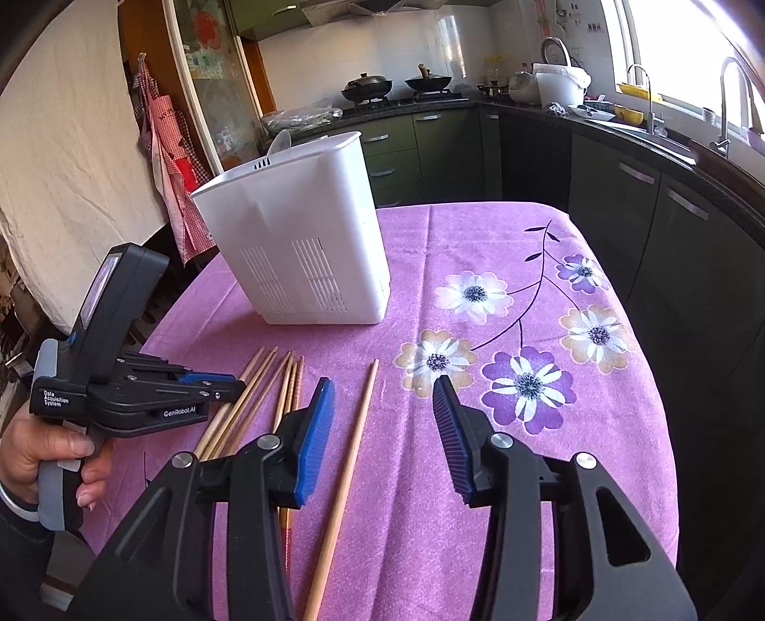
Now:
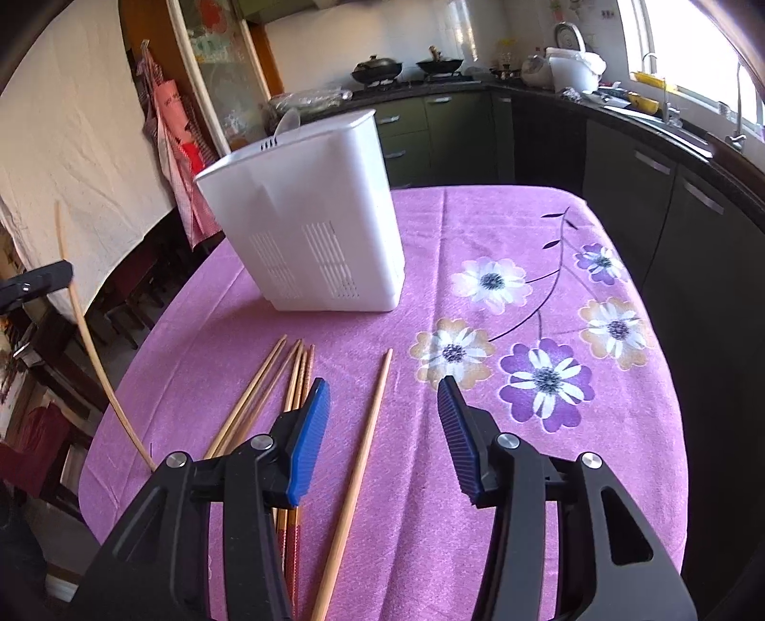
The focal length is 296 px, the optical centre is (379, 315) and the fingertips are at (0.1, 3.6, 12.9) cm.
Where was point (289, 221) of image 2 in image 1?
[281, 238]
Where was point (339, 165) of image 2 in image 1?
[327, 185]
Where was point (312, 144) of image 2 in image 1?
[302, 165]
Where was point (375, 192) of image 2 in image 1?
[361, 210]
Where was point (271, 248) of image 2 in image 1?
[263, 263]
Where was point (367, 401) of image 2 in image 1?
[355, 408]
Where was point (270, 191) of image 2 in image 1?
[263, 209]
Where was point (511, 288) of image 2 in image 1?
[493, 299]
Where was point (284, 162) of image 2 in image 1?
[276, 181]
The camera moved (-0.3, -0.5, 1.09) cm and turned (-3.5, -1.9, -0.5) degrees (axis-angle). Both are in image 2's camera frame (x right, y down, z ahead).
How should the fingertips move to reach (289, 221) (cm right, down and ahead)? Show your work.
Match in image 1: (281, 238)
Lens distortion: small
With the camera's turn undone = (281, 238) rotated by (3.5, 1.9, 0.5) degrees = (291, 218)
Disparity in y = 218 - 221 = -3 px, too small to triangulate
Depth by eye ≈ 19.7 cm
Right of the camera ≈ -6.4 cm
Down from the camera ≈ -6.7 cm
From the fingertips = (right, down, depth) - fingertips = (-6.4, -6.7, 19.7) - (0.1, 3.6, 12.9) = (-6.5, -10.3, 6.8) cm
Is that point where the fingertips would close? no
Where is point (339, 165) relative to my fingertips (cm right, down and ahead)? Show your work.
Match in image 1: (327, 185)
Lens distortion: too large to triangulate
Depth by eye ≈ 15.7 cm
Right of the camera ≈ -2.4 cm
Down from the camera ≈ -8.8 cm
From the fingertips = (right, down, depth) - fingertips = (-2.4, -8.8, 15.7) - (0.1, 3.6, 12.9) = (-2.5, -12.4, 2.8) cm
Is that point where the fingertips would close? no
